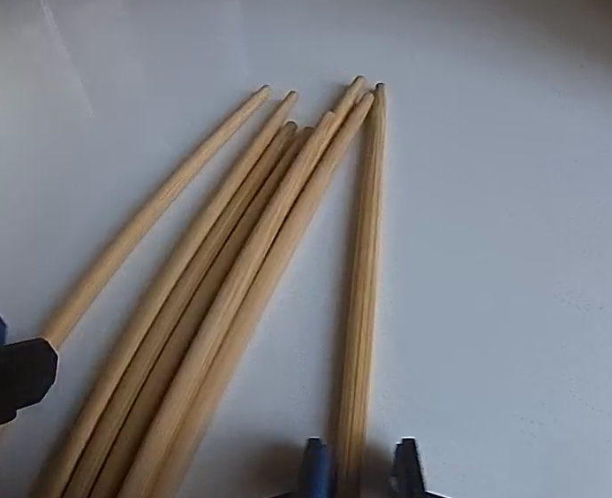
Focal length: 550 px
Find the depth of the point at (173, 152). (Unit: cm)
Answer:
19
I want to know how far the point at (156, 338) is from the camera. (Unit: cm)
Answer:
14
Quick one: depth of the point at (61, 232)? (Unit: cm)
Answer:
18
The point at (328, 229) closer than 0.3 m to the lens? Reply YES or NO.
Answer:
YES.
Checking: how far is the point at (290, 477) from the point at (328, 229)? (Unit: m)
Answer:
0.08
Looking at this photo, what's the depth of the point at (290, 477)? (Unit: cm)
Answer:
12
